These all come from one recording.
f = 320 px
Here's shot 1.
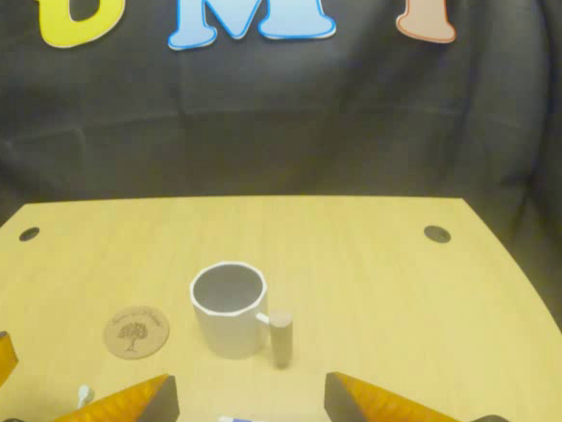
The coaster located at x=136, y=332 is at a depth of 347 mm.
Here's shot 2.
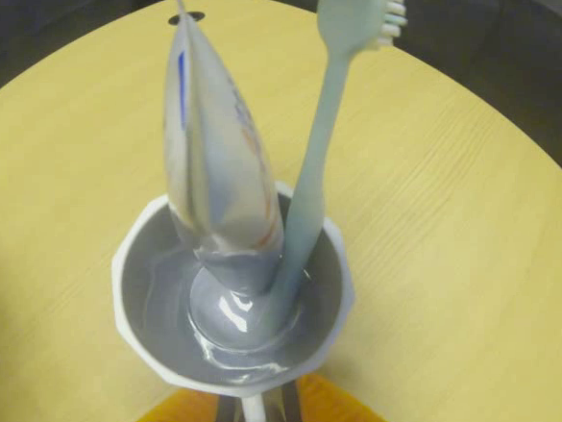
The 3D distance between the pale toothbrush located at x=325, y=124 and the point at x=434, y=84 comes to 325 mm.
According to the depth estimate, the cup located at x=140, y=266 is 104 mm from the camera.
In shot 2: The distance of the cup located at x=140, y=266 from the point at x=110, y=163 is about 184 mm.
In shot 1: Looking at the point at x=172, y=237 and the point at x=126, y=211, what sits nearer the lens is the point at x=172, y=237.
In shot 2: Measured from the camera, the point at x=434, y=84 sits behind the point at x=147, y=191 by 86 mm.
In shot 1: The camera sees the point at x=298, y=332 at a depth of 363 mm.
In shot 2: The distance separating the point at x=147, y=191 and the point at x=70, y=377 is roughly 180 mm.
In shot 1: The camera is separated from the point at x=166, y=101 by 599 mm.
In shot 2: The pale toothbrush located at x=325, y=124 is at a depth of 88 mm.
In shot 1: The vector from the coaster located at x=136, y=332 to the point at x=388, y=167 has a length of 636 mm.
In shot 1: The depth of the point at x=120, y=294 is 410 mm.
